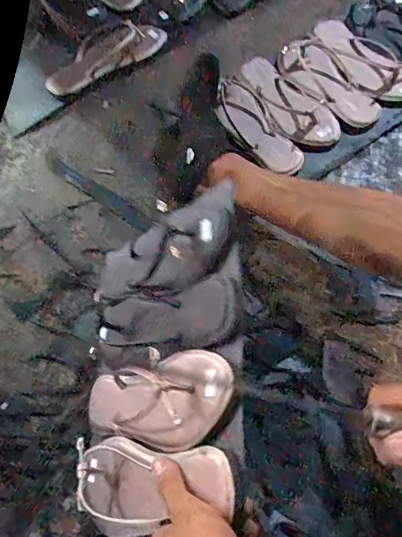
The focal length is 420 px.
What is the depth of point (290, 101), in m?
0.715
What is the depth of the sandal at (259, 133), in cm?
71.6
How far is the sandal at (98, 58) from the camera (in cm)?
82.2
